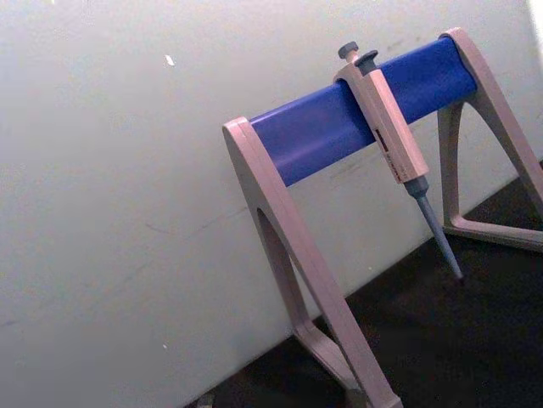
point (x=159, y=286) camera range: 372 millimetres.
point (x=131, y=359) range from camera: 374 millimetres.
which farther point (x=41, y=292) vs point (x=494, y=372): Point (x=41, y=292).
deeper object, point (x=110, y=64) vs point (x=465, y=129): Point (x=465, y=129).
